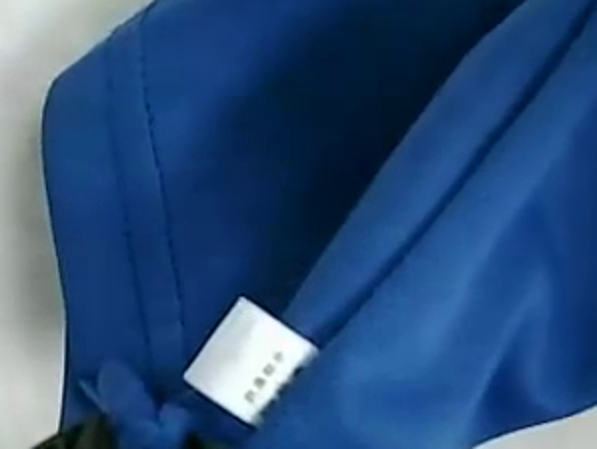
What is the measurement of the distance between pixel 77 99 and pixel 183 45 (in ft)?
0.07

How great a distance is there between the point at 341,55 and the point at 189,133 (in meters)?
0.03

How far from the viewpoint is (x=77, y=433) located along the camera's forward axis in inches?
4.93

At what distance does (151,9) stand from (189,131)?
24mm

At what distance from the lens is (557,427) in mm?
198

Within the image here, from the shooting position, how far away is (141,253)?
167 mm

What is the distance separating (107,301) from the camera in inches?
6.53

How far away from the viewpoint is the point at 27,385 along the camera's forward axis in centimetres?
18.7

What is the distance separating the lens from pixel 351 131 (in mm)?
172

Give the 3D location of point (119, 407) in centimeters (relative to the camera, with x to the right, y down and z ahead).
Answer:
(-2.8, 2.8, 13.7)

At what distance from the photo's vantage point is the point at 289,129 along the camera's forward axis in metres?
0.17

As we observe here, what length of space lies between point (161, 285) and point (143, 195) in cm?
1.7

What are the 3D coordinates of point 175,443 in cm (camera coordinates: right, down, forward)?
(-1.8, 3.2, 13.0)

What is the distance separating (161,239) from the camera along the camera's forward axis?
0.549 feet
